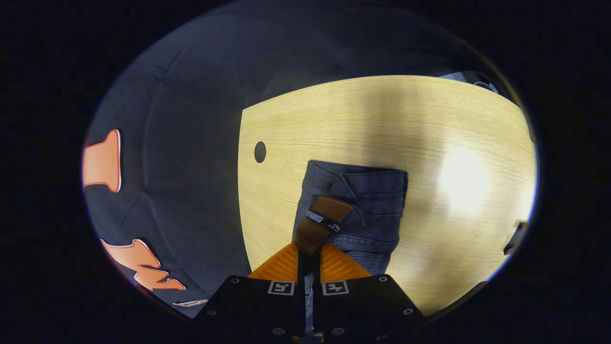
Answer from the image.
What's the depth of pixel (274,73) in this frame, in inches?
16.3 inches.
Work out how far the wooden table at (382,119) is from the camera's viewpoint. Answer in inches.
6.8 inches.
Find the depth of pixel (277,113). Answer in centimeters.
32.0 centimeters.
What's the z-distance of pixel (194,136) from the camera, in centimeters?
32.2 centimeters.
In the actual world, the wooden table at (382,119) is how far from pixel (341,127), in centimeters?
6.5 centimeters.
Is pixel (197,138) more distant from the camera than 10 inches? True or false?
True.
